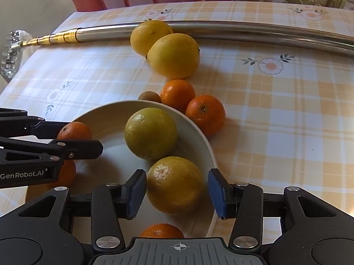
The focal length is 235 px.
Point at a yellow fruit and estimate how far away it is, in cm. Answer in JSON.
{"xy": [174, 185], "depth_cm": 13.7}
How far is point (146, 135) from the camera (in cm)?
19.4
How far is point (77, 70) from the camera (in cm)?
36.5
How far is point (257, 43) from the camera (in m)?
0.300
